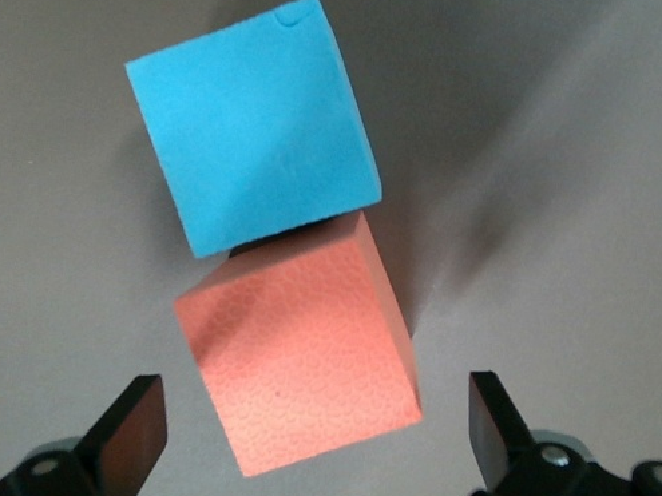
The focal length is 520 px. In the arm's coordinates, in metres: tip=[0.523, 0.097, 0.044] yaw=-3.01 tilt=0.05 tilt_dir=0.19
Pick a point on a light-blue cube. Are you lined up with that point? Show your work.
Light-blue cube: pixel (249, 110)
Where the gripper would land: (318, 384)
Gap right in the picture ≈ -0.017 m
Gap up in the picture ≈ 0.086 m
Picture right, in the arm's axes = (cos(yaw), sin(yaw)) = (cos(-3.01), sin(-3.01)) = (-0.991, -0.131)
Picture up, in the arm's axes = (-sin(yaw), cos(yaw)) = (0.131, -0.991)
Move = gap right · picture right + gap up · picture up = -0.017 · (-0.991, -0.131) + 0.086 · (0.131, -0.991) = (0.028, -0.083) m
Target = tip + move = (0.523, 0.097) + (0.028, -0.083) = (0.551, 0.014) m
Length of the move = √(0.028² + (-0.083)²) = 0.088 m
Lined up (within 0.02 m)? 0.088 ≥ 0.02, so no
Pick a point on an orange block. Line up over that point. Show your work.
Orange block: pixel (293, 328)
Where the gripper would land: (318, 384)
Gap right in the picture ≈ -0.006 m
Gap up in the picture ≈ 0.023 m
Picture right, in the arm's axes = (cos(yaw), sin(yaw)) = (cos(-3.01), sin(-3.01)) = (-0.991, -0.131)
Picture up, in the arm's axes = (-sin(yaw), cos(yaw)) = (0.131, -0.991)
Move = gap right · picture right + gap up · picture up = -0.006 · (-0.991, -0.131) + 0.023 · (0.131, -0.991) = (0.009, -0.022) m
Target = tip + move = (0.523, 0.097) + (0.009, -0.022) = (0.532, 0.075) m
Length of the move = √(0.009² + (-0.022)²) = 0.024 m
Already lined up (within 0.02 m)? 0.024 ≥ 0.02, so no
